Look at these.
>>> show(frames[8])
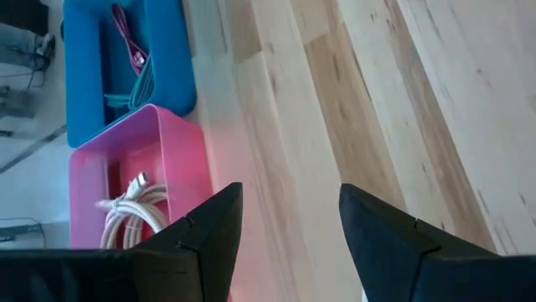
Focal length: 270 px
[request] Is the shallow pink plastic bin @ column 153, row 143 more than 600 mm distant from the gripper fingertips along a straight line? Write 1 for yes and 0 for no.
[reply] 0
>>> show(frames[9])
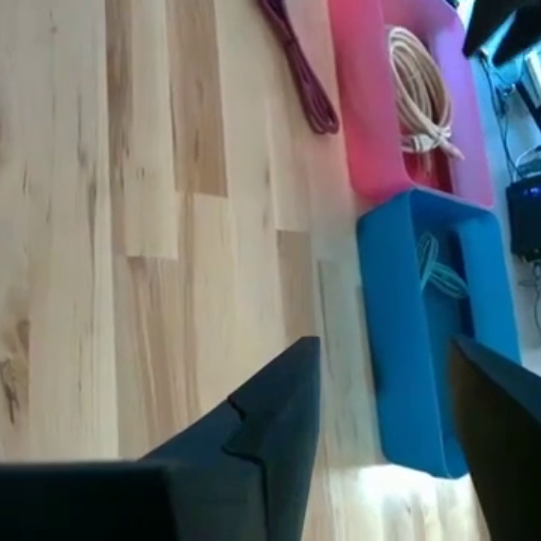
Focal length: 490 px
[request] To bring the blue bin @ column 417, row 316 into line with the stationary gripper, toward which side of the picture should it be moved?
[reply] left
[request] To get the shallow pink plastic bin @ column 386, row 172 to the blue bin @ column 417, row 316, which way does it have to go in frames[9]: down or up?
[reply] down
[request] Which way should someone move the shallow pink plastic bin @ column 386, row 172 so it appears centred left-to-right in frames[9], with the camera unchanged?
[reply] left
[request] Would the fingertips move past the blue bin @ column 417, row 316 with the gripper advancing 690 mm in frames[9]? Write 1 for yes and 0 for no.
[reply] 1
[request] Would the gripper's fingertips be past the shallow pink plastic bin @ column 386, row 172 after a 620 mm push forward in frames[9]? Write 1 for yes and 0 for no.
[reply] 1
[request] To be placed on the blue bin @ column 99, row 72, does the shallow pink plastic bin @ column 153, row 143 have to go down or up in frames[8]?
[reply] up
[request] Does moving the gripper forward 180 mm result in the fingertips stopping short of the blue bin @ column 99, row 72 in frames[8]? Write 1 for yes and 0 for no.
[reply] 1
